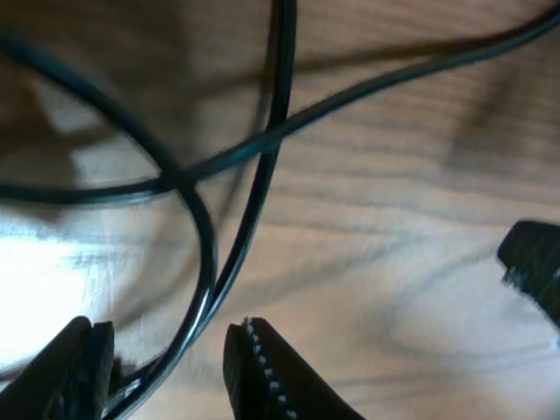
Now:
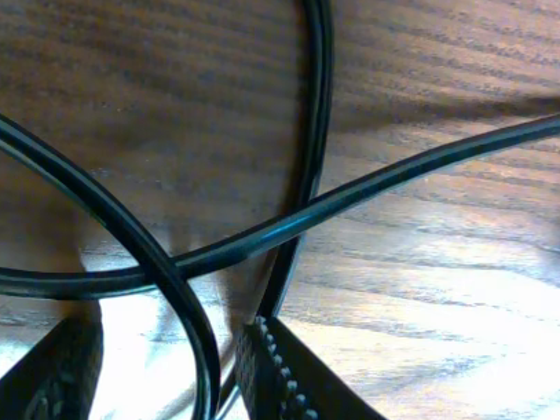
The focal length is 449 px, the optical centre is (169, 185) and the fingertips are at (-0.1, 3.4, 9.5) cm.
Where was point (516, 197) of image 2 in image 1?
[418, 120]
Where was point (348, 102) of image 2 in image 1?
[303, 47]
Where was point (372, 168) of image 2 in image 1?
[318, 99]
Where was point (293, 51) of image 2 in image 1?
[265, 7]
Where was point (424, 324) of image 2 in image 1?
[352, 222]
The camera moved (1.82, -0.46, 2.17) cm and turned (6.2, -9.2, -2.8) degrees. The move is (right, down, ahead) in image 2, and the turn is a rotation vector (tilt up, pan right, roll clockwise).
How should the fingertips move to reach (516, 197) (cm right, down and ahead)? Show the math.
In image 1: (418, 120)
Lens distortion: small
Without the rotation = (418, 120) rotated by (-6.2, 9.2, 2.8) degrees = (522, 180)
Parallax in y = 180 - 197 = -17 px
Pixels from centre = 180 - 185 = -5 px
Depth = (focal length · move down - pixels from centre · move ahead) / parallax = (449 · (-0.46) - (-5) · 2.17) / (-17) = (-206.54 - (-10.85)) / (-17) = -195.69 / (-17) = 11.5 cm
Right of the camera = (x - centre x) · depth / focal length = (516 - 169) · 11.5 / 449 = 8.9 cm
Down from the camera = (y - centre y) · depth / focal length = (197 - 185) · 11.5 / 449 = 0.3 cm
From the fingertips = (right, down, depth) - fingertips = (8.9, 0.3, 11.5) - (-0.1, 3.4, 9.5) = (9.0, -3.1, 2.0) cm
Would the fingertips close on that exact spot? no
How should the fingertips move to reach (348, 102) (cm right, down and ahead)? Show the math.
In image 1: (303, 47)
Lens distortion: small
Without the rotation = (303, 47) rotated by (-6.2, 9.2, 2.8) degrees = (387, 100)
Parallax in x = 387 - 348 = 39 px
Pixels from centre = 387 - 169 = 218 px
Depth = (focal length · move right - pixels from centre · move ahead) / parallax = (449 · 1.82 - 218 · 2.17) / 39 = (817.18 - 473.06) / 39 = 344.12 / 39 = 8.8 cm
Right of the camera = (x - centre x) · depth / focal length = (348 - 169) · 8.8 / 449 = 3.5 cm
Down from the camera = (y - centre y) · depth / focal length = (102 - 185) · 8.8 / 449 = -1.6 cm
From the fingertips = (right, down, depth) - fingertips = (3.5, -1.6, 8.8) - (-0.1, 3.4, 9.5) = (3.6, -5.0, -0.7) cm
Would the fingertips close on that exact spot? no
